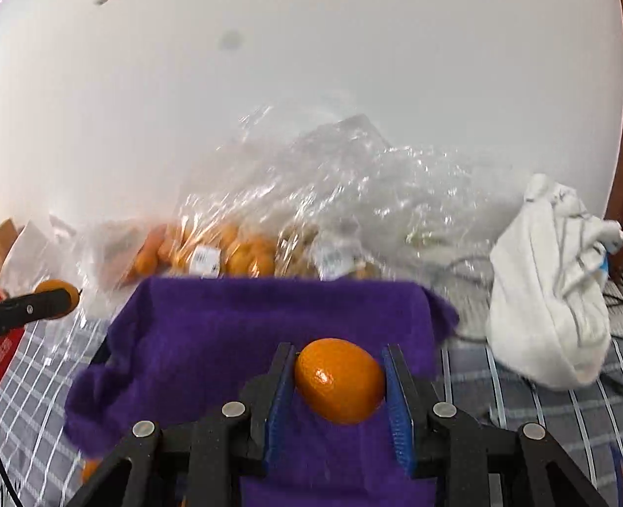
how far is the fuzzy purple towel at (x=243, y=334) from the glossy orange fruit at (x=340, y=382) in real life
In millimetres, please.
Answer: My estimate is 222 mm.
The glossy orange fruit at (x=340, y=382) is how far from the camera, in millimetres?
Answer: It's roughly 96 mm from the lens.
How far away does point (x=115, y=140) sit from the point where this was shot, in millimetres?
Answer: 432 mm.
How far is the plain white wall at (x=381, y=63) from where the picture was taken, in millimetres?
Answer: 318 mm or so.
How far does the camera sit from the fuzzy purple towel at (x=243, y=334), in millimetres?
Answer: 300 mm or so.
Looking at this photo, what's the depth of point (x=285, y=375), in millimetres?
Answer: About 95 mm.
